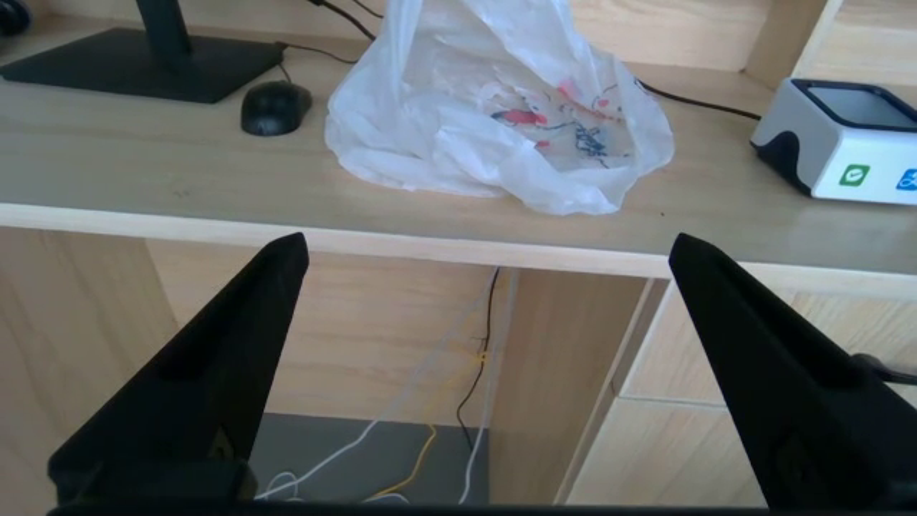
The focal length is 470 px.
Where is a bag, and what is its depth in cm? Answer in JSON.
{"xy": [500, 99], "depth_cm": 49.9}
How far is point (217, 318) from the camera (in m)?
0.09
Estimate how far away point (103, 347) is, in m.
0.82
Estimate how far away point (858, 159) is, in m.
0.36
